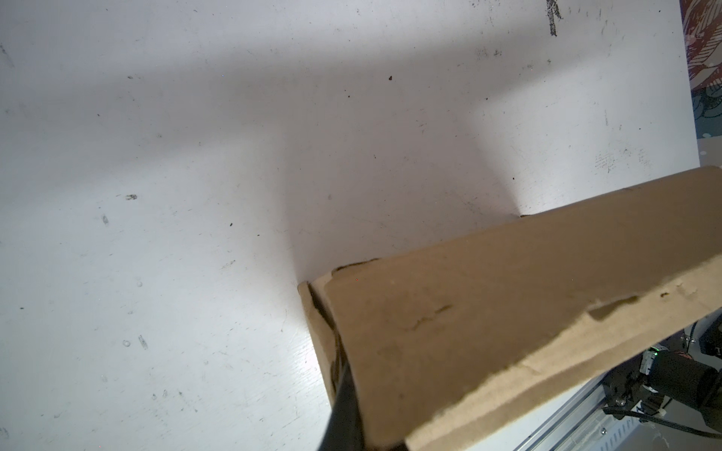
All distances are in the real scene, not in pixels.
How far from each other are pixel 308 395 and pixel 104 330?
0.584 ft

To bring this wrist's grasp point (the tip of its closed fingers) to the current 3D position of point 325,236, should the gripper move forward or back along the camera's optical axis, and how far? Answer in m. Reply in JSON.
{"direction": "forward", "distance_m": 0.154}

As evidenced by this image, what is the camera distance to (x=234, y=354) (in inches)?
9.00

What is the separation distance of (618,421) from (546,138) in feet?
1.444

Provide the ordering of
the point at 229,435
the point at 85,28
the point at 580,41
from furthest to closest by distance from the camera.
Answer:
the point at 580,41, the point at 229,435, the point at 85,28

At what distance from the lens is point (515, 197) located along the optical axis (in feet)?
1.050

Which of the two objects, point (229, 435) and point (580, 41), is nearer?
point (229, 435)

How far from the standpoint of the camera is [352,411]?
6.7cm

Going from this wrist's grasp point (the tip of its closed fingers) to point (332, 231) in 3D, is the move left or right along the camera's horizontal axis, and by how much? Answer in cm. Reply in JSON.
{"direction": "left", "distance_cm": 2.6}

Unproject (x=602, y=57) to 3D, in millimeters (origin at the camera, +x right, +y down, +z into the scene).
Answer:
(341, -213, 356)

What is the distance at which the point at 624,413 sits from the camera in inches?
15.60

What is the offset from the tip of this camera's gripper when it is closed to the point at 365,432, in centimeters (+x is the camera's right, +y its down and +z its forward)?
(0.2, -0.3, -3.3)

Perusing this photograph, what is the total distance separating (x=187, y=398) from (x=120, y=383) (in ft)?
0.165

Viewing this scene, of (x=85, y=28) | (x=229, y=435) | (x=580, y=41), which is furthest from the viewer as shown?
(x=580, y=41)

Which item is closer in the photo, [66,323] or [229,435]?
[66,323]

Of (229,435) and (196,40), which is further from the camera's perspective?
(229,435)

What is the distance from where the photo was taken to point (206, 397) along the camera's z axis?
223 millimetres

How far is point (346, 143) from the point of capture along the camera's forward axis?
0.820 ft

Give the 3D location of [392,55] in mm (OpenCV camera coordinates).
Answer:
(33, -157, 260)

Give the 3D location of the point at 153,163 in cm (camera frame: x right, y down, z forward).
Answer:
(-16.4, -4.2, 20.2)

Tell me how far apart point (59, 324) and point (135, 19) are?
223mm

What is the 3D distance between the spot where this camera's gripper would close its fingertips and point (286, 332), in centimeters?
17.0

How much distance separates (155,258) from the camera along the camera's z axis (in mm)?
206

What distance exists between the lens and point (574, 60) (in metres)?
0.340

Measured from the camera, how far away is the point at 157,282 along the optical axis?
0.207 meters

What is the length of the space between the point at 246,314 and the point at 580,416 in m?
0.501

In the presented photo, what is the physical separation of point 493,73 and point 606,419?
0.515 meters
